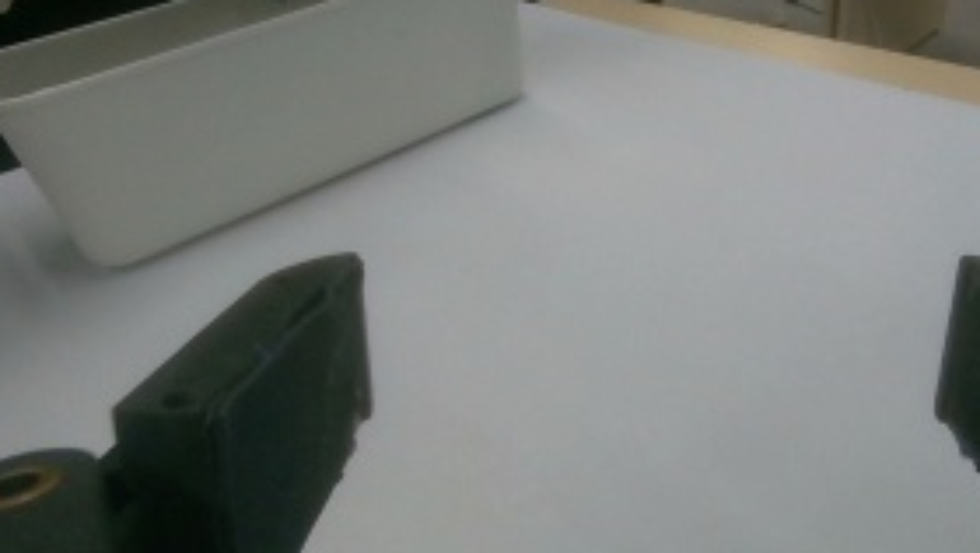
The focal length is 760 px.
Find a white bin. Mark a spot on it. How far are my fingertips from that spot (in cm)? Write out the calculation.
Where the fingertips would meet: at (646, 289), depth ≈ 11.2 cm
White bin: at (267, 103), depth ≈ 37.8 cm
Forward = object depth − fingertip depth = 37.8 − 11.2 = 26.6 cm
Right of the fingertips ≈ -16.7 cm
Down from the fingertips ≈ -7.7 cm
Distance = √(forward² + right² + down²) = √(26.6² + (-16.7)² + (-7.7)²) = 32.3 cm
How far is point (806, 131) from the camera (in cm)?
41.4
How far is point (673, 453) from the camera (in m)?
0.25
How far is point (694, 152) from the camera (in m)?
0.41
